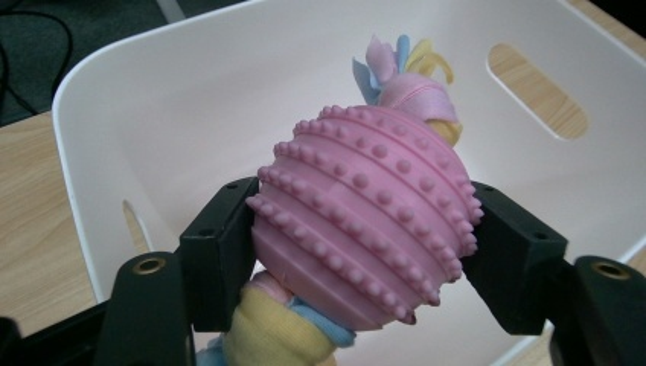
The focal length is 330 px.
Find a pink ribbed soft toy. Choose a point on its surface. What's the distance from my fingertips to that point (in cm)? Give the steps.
Where the fingertips would meet: at (351, 205), depth ≈ 11.4 cm
Pink ribbed soft toy: at (364, 205), depth ≈ 6.9 cm
Forward = object depth − fingertip depth = 6.9 − 11.4 = -4.5 cm
Right of the fingertips ≈ -0.1 cm
Down from the fingertips ≈ -0.3 cm
Distance = √(forward² + right² + down²) = √((-4.5)² + (-0.1)² + (-0.3)²) = 4.5 cm
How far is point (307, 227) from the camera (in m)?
0.070
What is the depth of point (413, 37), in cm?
24.4
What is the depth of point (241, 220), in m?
0.080
